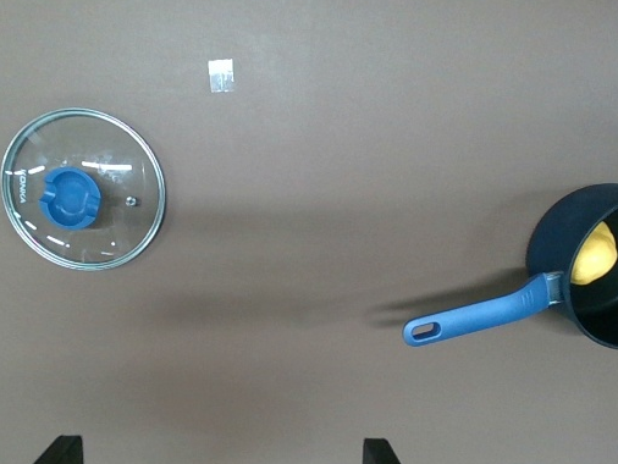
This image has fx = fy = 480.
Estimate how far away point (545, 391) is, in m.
0.60
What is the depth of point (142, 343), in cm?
55.8
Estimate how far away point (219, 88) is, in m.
0.48
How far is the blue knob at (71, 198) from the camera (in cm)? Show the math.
Physical size ≈ 5.1 cm
Edges: (44, 191), (99, 205)
Size in the image = √((99 − 44)² + (205 − 191)²) = 57 px
Distance = focal length × physical size ÷ size in the image = 480 × 5.1 ÷ 57 = 42.9 cm
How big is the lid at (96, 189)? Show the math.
Physical size ≈ 17.0 cm
Edges: (1, 189), (164, 189)
Size in the image = 164 − 1 = 163 px
